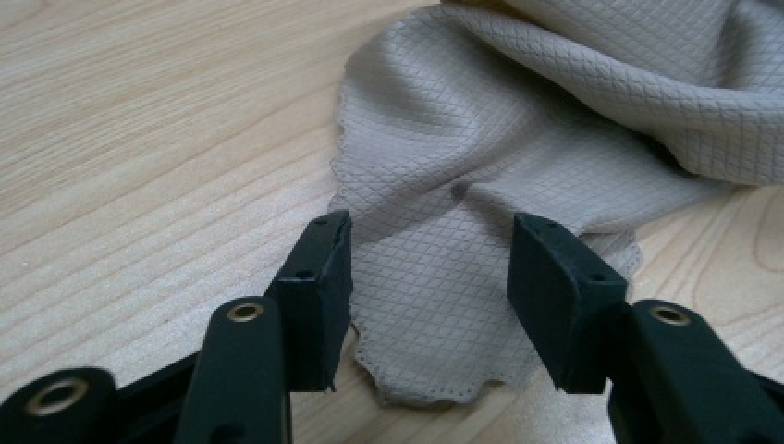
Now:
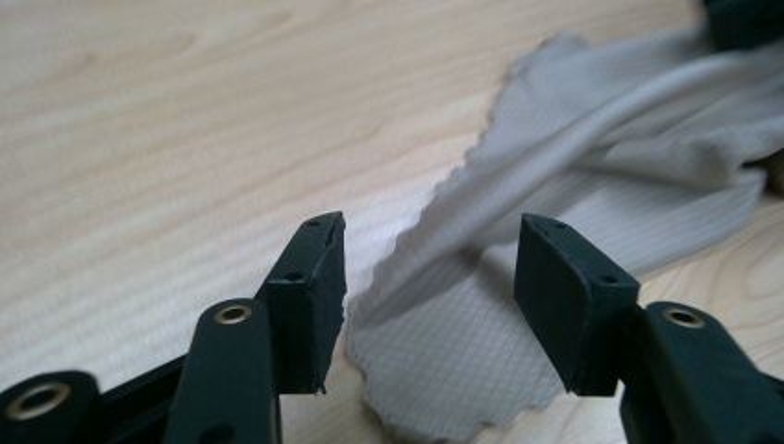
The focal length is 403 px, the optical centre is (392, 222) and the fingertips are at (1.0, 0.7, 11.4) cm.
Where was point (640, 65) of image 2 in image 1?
out of view
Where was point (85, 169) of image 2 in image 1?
[45, 126]
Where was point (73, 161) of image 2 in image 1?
[31, 118]
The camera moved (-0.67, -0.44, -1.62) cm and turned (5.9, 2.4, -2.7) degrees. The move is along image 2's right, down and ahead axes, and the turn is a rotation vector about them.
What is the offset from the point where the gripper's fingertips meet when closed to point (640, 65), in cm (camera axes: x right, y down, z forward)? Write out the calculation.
Same point in image 1: out of view, so can't triangulate
Depth ≈ 20.6 cm
Right of the camera = (x − centre x) × depth ÷ focal length = (640 − 392) × 20.6 ÷ 403 = 12.7 cm
Down from the camera = (y − centre y) × depth ÷ focal length = (65 − 222) × 20.6 ÷ 403 = -8.0 cm
From the fingertips = (right, down, depth) − fingertips = (12.7, -8.0, 20.6) − (1.0, 0.7, 11.4) = (11.7, -8.7, 9.2) cm
Between the fingers? no
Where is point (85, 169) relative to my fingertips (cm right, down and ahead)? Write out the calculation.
Same point in image 1: (45, 126)
Lens distortion: small
Without the rotation = (45, 126) rotated by (-5.9, -2.4, 2.7) degrees = (27, 149)
Parallax in x = 27 − 85 = -58 px
Pixels from centre = 27 − 392 = -365 px
Depth = (focal length × move right − pixels from centre × move ahead) ÷ parallax = (403 × (-0.67) − (-365) × (-1.62)) ÷ (-58) = (-270.01 − 591.3) ÷ (-58) = -861.31 ÷ (-58) = 14.9 cm
Right of the camera = (x − centre x) × depth ÷ focal length = (85 − 392) × 14.9 ÷ 403 = -11.4 cm
Down from the camera = (y − centre y) × depth ÷ focal length = (169 − 222) × 14.9 ÷ 403 = -2.0 cm
From the fingertips = (right, down, depth) − fingertips = (-11.4, -2.0, 14.9) − (1.0, 0.7, 11.4) = (-12.4, -2.7, 3.5) cm
Between the fingers? no
